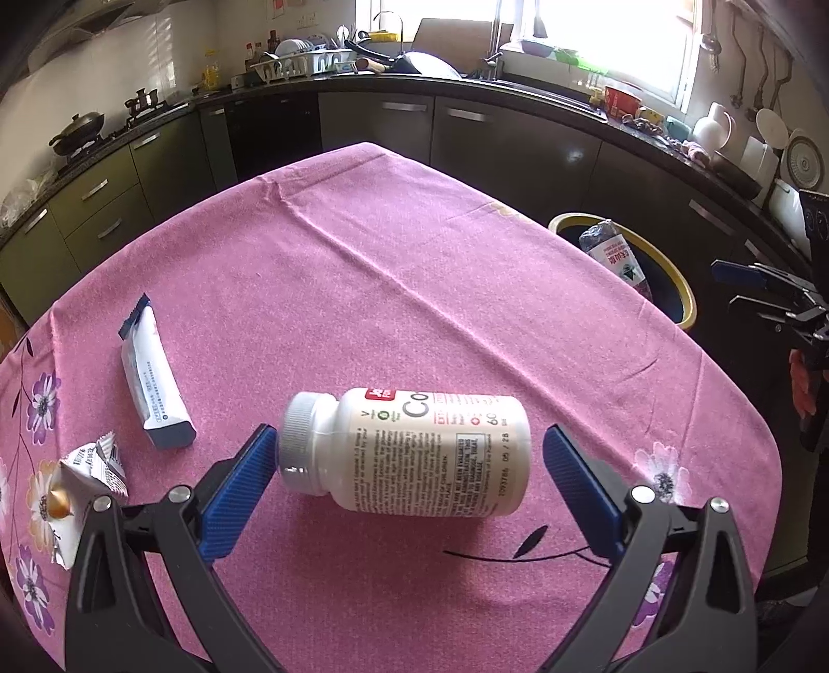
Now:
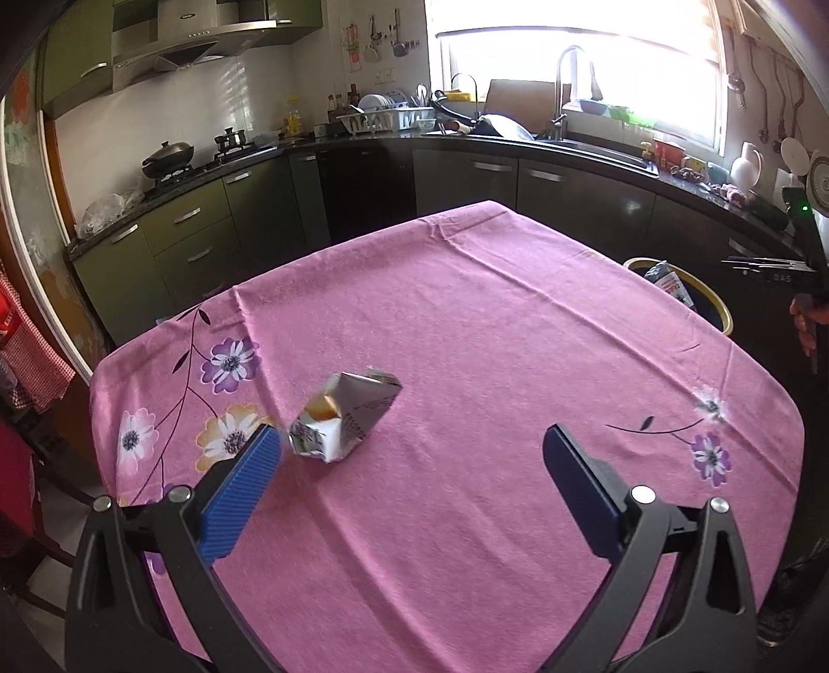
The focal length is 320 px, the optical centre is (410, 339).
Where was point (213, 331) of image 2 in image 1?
[34, 365]
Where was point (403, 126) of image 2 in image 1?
[318, 69]
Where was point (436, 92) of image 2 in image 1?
[359, 33]
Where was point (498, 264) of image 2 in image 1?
[342, 232]
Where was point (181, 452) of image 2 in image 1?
[21, 511]
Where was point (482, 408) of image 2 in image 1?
hidden
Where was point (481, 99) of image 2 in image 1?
[407, 39]
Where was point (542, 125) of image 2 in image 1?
[474, 64]
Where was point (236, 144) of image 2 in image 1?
[148, 105]
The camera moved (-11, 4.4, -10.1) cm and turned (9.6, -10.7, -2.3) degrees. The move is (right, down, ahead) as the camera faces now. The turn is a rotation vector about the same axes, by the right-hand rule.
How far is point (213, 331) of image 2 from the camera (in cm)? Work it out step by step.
Match in image 1: (34, 365)
Lens distortion: too large to triangulate
Depth by eye ≈ 28.4 cm
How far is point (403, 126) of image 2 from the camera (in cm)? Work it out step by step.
Match in image 1: (318, 69)
Lens distortion: too large to triangulate
Depth by eye ≈ 122.9 cm
